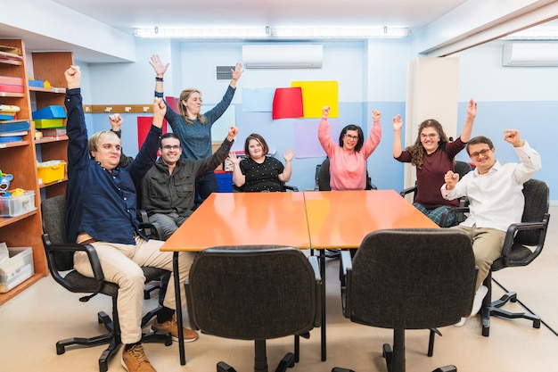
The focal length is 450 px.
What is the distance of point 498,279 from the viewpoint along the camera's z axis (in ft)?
12.0

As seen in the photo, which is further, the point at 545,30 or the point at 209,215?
the point at 545,30

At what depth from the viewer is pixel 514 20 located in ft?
11.3

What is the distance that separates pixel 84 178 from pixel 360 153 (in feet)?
7.62

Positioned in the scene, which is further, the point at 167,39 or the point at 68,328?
the point at 167,39

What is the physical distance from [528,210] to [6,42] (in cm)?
420

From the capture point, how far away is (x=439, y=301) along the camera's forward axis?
180cm

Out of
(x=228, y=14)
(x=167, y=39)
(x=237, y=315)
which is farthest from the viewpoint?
(x=167, y=39)

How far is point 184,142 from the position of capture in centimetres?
408

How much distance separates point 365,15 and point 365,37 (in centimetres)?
94

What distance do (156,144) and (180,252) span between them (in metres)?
0.81

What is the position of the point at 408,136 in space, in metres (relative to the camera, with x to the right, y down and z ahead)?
(1.55, -0.59, 5.38)

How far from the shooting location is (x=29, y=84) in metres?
3.99

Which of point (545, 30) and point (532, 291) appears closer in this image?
point (532, 291)

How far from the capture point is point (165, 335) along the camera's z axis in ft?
9.00

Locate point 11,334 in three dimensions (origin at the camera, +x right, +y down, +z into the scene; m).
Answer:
(-1.74, 0.96, 2.93)

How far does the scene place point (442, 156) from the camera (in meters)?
3.63

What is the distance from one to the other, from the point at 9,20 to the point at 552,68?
6.17 meters

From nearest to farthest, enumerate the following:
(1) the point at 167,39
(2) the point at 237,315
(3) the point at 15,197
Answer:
(2) the point at 237,315 < (3) the point at 15,197 < (1) the point at 167,39

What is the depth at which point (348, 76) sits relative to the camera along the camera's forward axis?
6.04m

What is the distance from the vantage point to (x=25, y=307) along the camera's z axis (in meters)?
3.34

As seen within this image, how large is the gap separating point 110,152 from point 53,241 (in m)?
0.62

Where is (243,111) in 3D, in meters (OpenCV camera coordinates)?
(-0.47, -0.99, 5.99)
